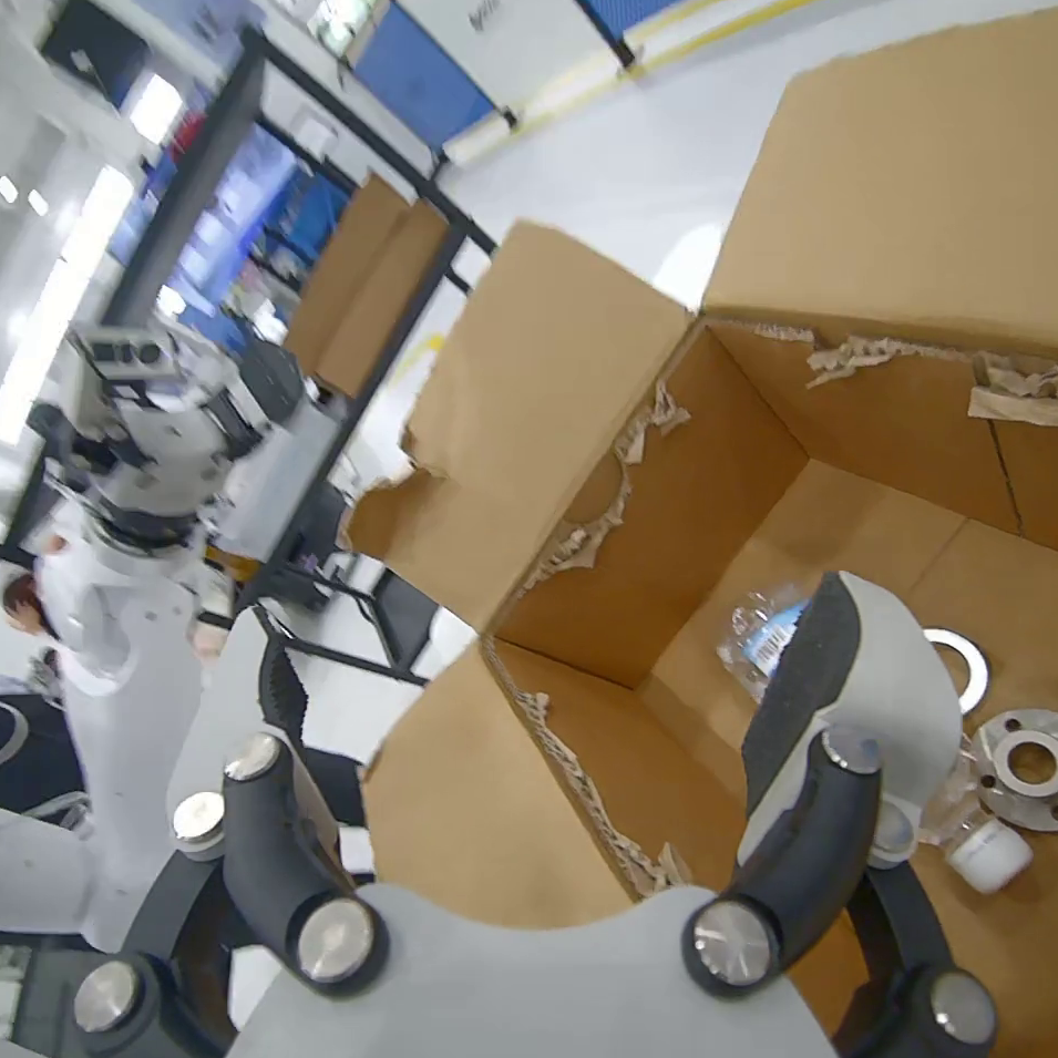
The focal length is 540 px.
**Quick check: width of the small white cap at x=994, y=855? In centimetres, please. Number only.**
3.1

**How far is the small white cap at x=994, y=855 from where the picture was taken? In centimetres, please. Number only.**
23.0

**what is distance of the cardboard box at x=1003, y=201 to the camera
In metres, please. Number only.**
0.180

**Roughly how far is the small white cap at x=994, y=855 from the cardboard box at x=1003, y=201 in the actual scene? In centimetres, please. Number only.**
27.0

